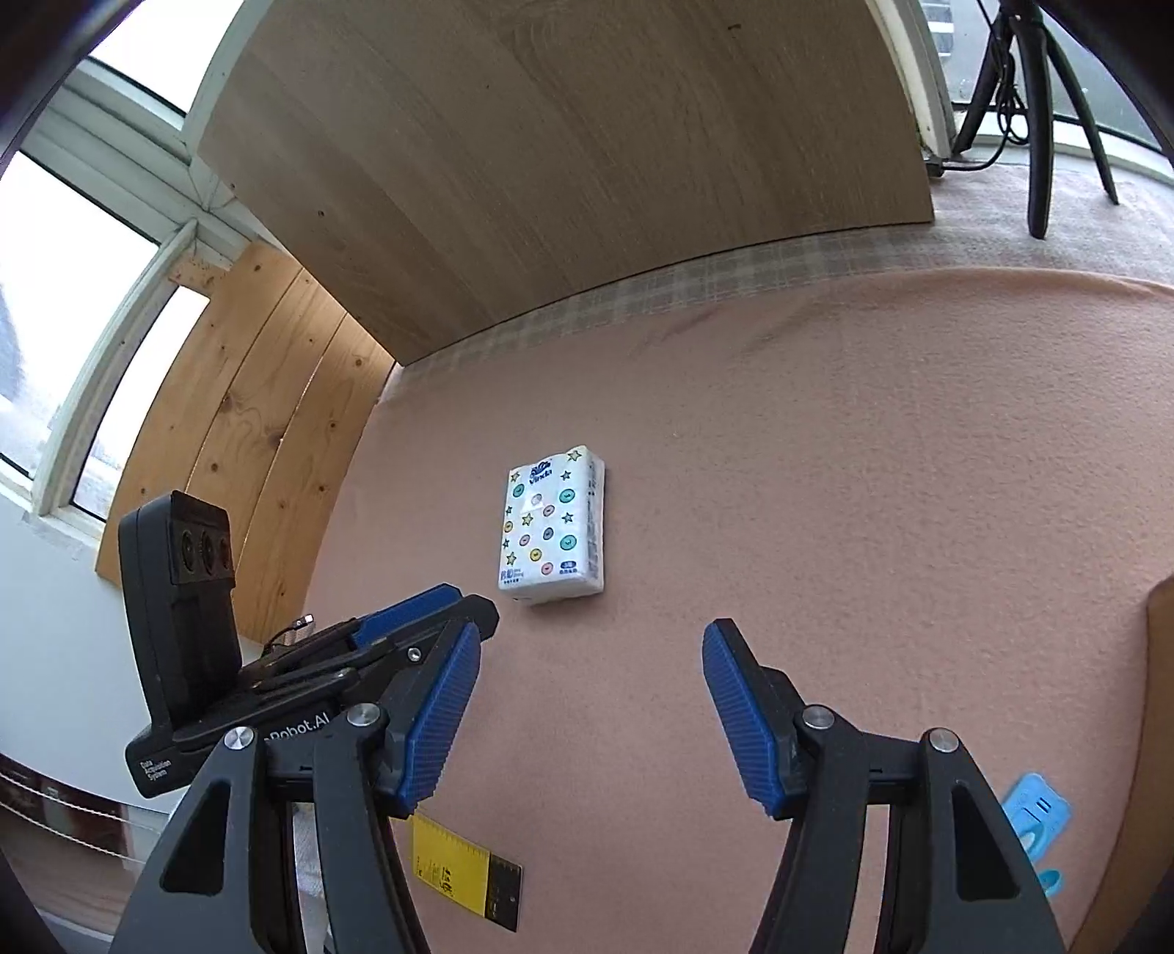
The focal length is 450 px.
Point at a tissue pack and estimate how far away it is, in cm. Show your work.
Location: (552, 541)
Edges: (550, 600), (551, 455)
Span in the image = √((551 − 550)² + (600 − 455)²) = 145 px
Physical span ≈ 7.6 cm
Distance = focal length × physical span ÷ span in the image = 450 × 7.6 ÷ 145 = 23.6 cm
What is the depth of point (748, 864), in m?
0.133
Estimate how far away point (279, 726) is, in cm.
13.6
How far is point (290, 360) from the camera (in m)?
0.428
